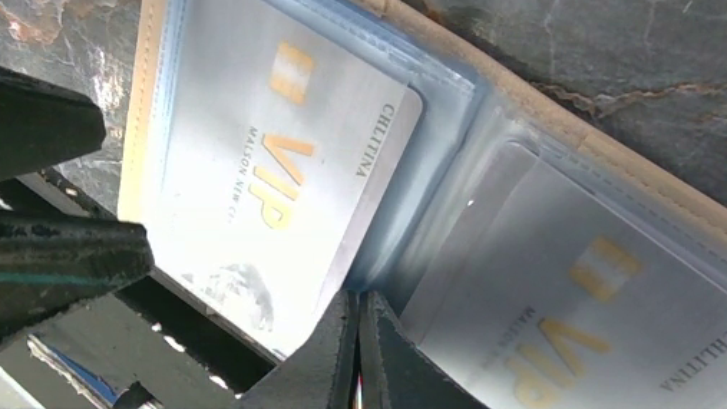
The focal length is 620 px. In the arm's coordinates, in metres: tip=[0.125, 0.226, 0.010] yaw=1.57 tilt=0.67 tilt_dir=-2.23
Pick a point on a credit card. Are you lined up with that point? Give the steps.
Credit card: pixel (294, 118)
Going straight down, the gripper lands at: (370, 293)
Offset right in the picture ≈ -0.012 m
Offset up in the picture ≈ 0.046 m
Picture right, in the arm's axes = (cos(yaw), sin(yaw)) = (cos(1.57), sin(1.57)) = (0.001, 1.000)
Picture up, in the arm's axes = (-sin(yaw), cos(yaw)) = (-1.000, 0.001)
Move = offset right * picture right + offset up * picture up = -0.012 * (0.001, 1.000) + 0.046 * (-1.000, 0.001) = (-0.046, -0.012) m
New position = tip + move = (0.125, 0.226) + (-0.046, -0.012) = (0.079, 0.214) m
Distance to move = sqrt((-0.046)^2 + (-0.012)^2) = 0.048 m
Lined up (within 0.02 m)? 0.048 >= 0.02, so no
